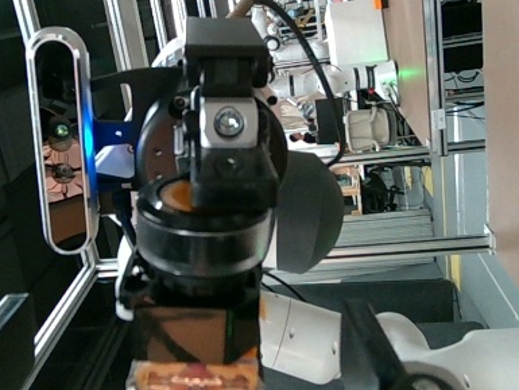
How far does the switch at (196, 367) lie from the point of view of this shot? 13.3 cm
How far do I need to slide sideways to line up with the switch at (196, 367)? right: 0.3 cm
